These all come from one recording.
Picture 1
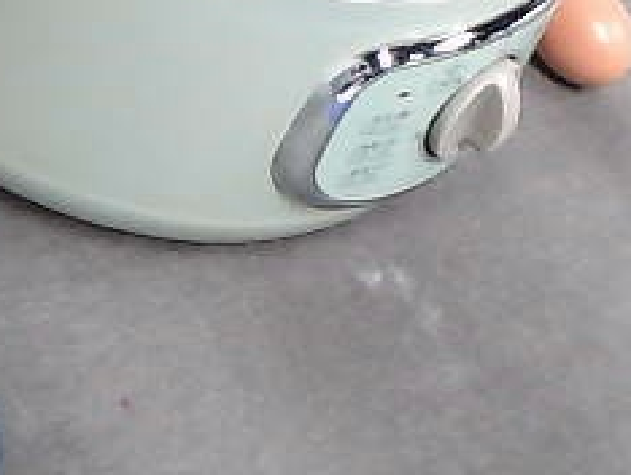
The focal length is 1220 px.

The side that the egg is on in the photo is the right.
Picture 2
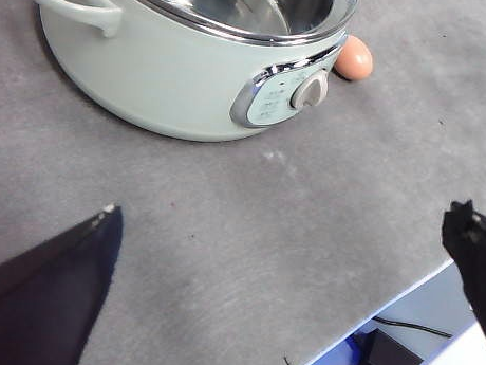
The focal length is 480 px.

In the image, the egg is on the right.
